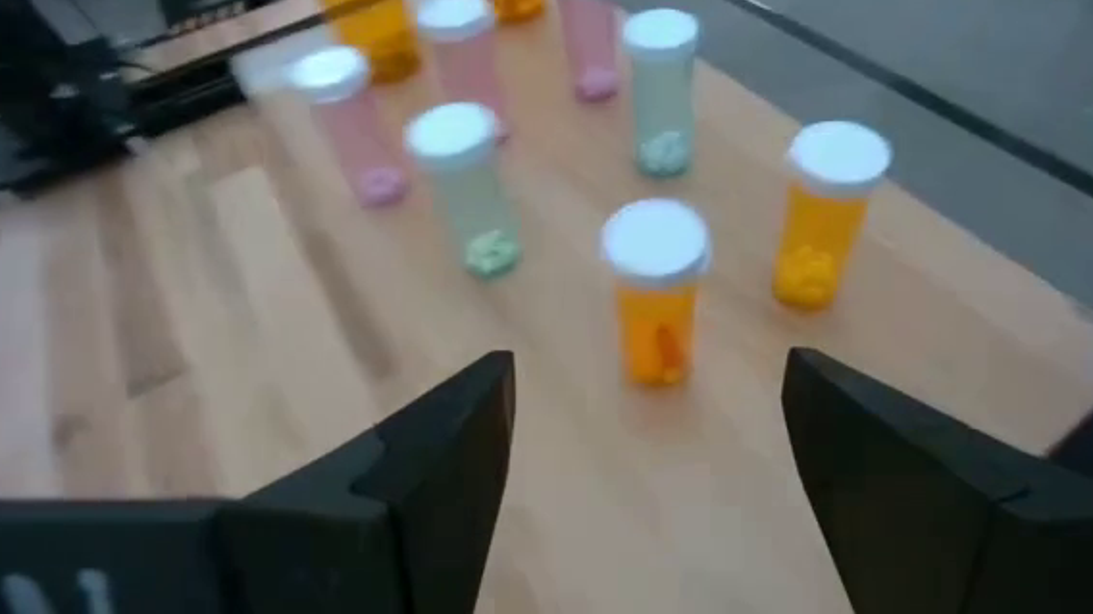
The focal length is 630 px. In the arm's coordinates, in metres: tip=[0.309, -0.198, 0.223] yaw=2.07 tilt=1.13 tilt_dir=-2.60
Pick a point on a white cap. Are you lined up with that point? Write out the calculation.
White cap: pixel (653, 237)
Spot straight below the gripper: (664, 546)
Offset right in the picture ≈ 0.001 m
Offset up in the picture ≈ 0.053 m
Picture right, in the arm's axes = (cos(yaw), sin(yaw)) = (cos(2.07), sin(2.07)) = (-0.479, 0.878)
Picture up, in the arm's axes = (-sin(yaw), cos(yaw)) = (-0.878, -0.479)
Move = offset right × picture right + offset up × picture up = 0.001 × (-0.479, 0.878) + 0.053 × (-0.878, -0.479) = (-0.047, -0.025) m
New position = tip + move = (0.309, -0.198) + (-0.047, -0.025) = (0.262, -0.223) m
Length of the move = √((-0.047)² + (-0.025)²) = 0.053 m
Lined up (within 0.02 m)? 0.053 ≥ 0.02, so no
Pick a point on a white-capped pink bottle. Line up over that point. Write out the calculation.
White-capped pink bottle: pixel (328, 76)
Spot straight below the gripper: (664, 546)
Offset right in the picture ≈ -0.107 m
Offset up in the picture ≈ 0.138 m
Picture right, in the arm's axes = (cos(yaw), sin(yaw)) = (cos(2.07), sin(2.07)) = (-0.479, 0.878)
Picture up, in the arm's axes = (-sin(yaw), cos(yaw)) = (-0.878, -0.479)
Move = offset right × picture right + offset up × picture up = -0.107 × (-0.479, 0.878) + 0.138 × (-0.878, -0.479) = (-0.070, -0.160) m
New position = tip + move = (0.309, -0.198) + (-0.070, -0.160) = (0.239, -0.358) m
Length of the move = √((-0.070)² + (-0.160)²) = 0.175 m
Lined up before moving (within 0.02 m)? 0.175 ≥ 0.02, so no
